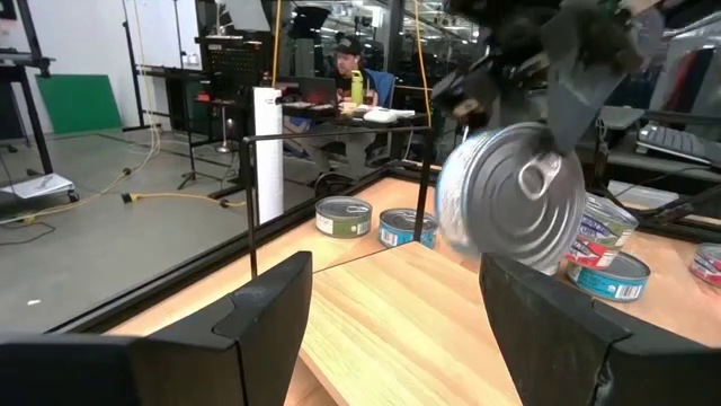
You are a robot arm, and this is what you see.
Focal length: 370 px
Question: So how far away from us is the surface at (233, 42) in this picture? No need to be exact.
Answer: around 7 feet

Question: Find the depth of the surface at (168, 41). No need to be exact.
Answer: around 13 feet

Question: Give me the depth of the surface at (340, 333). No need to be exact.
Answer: around 1 foot

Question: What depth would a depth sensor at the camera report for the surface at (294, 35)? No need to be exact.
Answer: around 10 feet

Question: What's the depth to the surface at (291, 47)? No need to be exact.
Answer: around 10 feet

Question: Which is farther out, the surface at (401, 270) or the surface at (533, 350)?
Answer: the surface at (401, 270)

